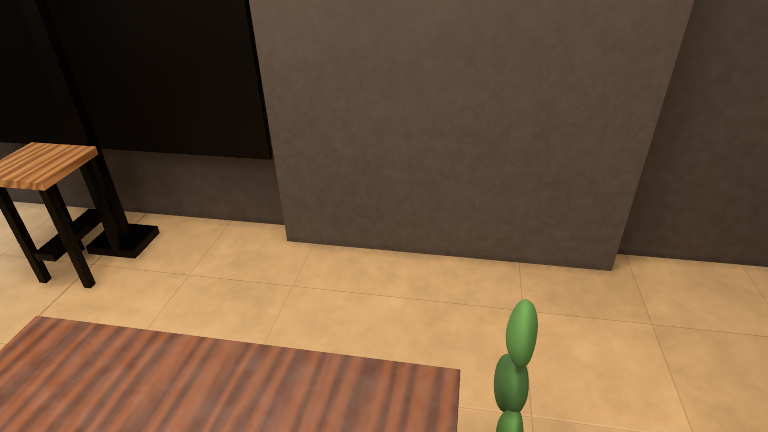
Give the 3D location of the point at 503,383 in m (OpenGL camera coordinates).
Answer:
(0.290, -0.407, -1.196)

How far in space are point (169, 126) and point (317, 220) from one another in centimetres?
86.8

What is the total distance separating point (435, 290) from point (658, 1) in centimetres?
148.0

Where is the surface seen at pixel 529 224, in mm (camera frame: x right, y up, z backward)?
(708, -41, -2395)

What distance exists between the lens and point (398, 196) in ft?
7.997

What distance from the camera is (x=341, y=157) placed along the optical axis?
2372 millimetres

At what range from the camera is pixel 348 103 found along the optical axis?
2213mm

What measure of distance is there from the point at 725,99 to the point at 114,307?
2864mm

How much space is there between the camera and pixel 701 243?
245.7 centimetres

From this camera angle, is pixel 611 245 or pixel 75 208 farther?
pixel 75 208

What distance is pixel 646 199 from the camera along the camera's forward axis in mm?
2379

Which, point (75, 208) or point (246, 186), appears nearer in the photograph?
point (246, 186)

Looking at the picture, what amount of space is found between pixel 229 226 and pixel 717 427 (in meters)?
2.455

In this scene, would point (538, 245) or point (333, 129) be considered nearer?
point (333, 129)

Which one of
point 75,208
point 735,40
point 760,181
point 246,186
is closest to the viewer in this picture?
point 735,40

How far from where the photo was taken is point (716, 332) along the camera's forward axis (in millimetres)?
2113

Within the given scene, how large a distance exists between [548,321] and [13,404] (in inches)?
75.26

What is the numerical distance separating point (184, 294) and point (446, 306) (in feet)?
4.125

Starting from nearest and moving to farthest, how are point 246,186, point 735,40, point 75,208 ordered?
1. point 735,40
2. point 246,186
3. point 75,208

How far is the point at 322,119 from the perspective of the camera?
2.279 m

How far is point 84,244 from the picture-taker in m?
2.736

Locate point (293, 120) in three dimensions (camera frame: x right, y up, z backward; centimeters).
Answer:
(-42.4, 44.8, -230.8)

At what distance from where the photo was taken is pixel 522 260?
8.265ft
